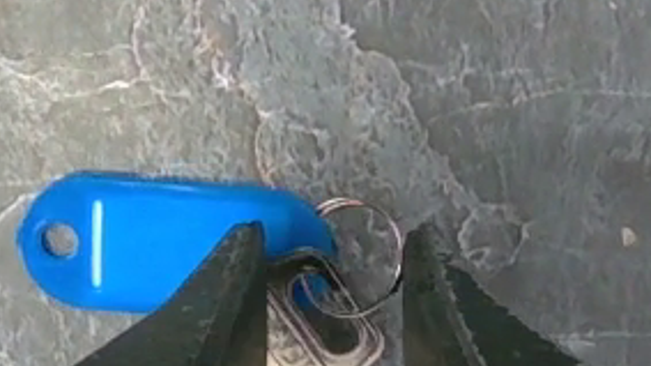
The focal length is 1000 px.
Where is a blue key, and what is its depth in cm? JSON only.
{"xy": [123, 231], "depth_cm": 15.3}
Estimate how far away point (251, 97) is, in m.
0.154
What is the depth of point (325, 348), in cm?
16.0
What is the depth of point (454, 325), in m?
0.102
